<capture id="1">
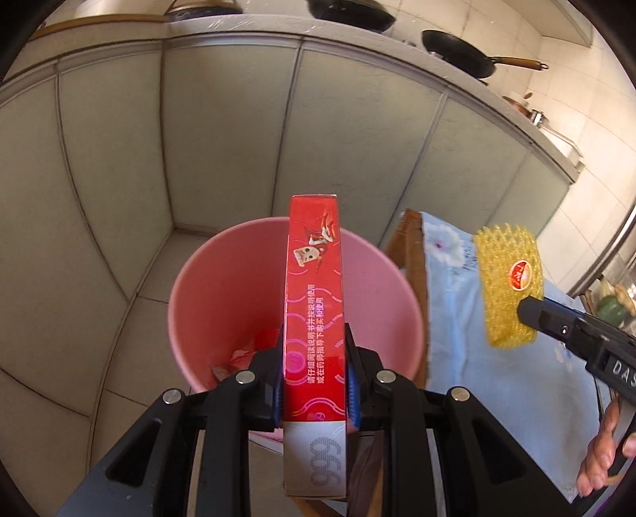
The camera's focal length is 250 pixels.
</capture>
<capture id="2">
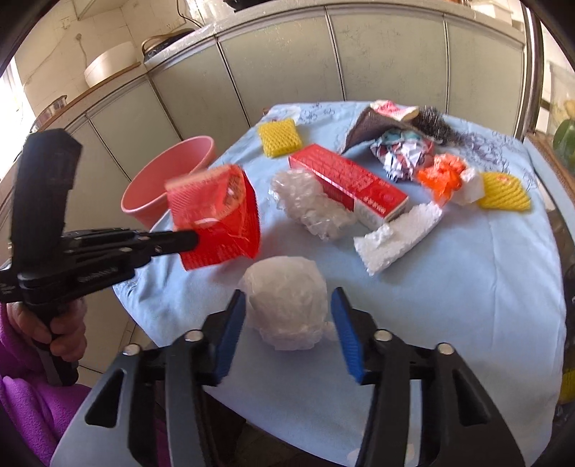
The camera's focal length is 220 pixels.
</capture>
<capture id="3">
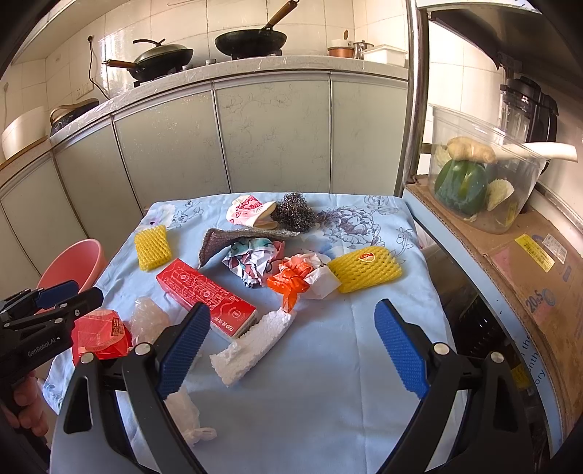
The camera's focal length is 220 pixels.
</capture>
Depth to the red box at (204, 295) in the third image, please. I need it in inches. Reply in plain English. The camera sees the red box at (204, 295) in the third image at a depth of 8.8 inches.
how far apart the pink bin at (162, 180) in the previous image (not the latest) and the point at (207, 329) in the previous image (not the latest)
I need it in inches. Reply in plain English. The pink bin at (162, 180) in the previous image (not the latest) and the point at (207, 329) in the previous image (not the latest) are 19.0 inches apart.
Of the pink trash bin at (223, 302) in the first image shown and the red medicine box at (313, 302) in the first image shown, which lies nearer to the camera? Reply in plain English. The pink trash bin at (223, 302) in the first image shown and the red medicine box at (313, 302) in the first image shown differ in depth, and the closer of them is the red medicine box.
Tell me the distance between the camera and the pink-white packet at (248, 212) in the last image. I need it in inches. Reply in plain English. The z-distance from the camera to the pink-white packet at (248, 212) in the last image is 12.7 inches.
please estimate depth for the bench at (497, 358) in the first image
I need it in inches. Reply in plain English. The distance from the camera to the bench at (497, 358) in the first image is 8.5 inches.
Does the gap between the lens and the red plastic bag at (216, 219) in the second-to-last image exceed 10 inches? no
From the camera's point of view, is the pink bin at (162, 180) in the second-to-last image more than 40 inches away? no
